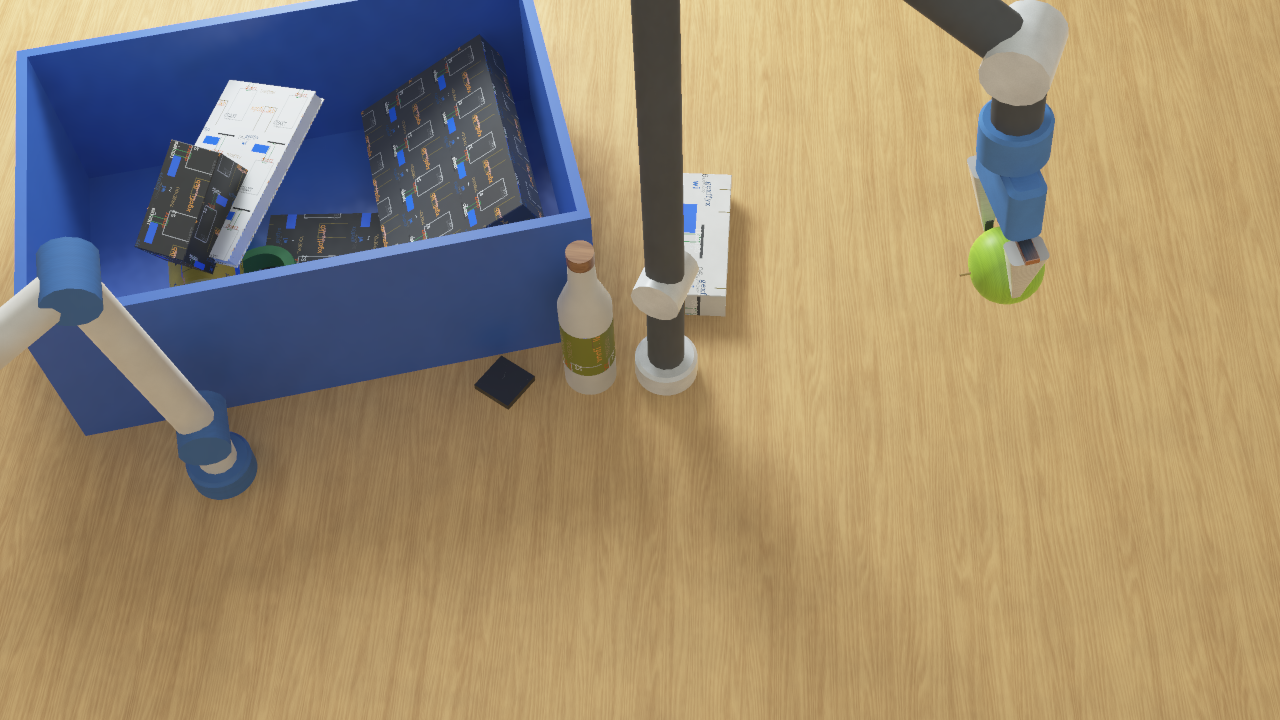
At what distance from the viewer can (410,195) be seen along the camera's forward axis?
1.79 meters

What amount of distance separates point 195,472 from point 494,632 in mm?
379

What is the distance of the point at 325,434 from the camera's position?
5.572 feet

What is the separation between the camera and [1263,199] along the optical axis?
1.85m

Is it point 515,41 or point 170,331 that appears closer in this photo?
point 170,331

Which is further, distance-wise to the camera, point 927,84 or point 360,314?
point 927,84

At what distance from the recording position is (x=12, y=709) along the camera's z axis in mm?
1527

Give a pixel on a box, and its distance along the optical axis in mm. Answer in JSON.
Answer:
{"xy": [450, 150], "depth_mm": 1783}

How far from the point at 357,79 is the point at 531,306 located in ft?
1.36

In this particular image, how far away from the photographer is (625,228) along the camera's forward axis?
185.2 cm

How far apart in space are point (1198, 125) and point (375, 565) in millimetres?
1175

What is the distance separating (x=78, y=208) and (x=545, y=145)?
576 mm

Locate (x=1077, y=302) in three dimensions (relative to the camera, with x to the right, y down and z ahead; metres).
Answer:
(0.520, -0.068, 1.775)

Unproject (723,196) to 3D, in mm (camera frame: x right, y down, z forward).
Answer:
(102, -200, 1823)

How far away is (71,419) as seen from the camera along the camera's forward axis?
1.72 metres

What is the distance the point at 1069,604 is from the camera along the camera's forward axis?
1.56 m

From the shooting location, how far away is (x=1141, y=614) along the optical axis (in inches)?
61.27

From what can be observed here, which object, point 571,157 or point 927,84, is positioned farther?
point 927,84
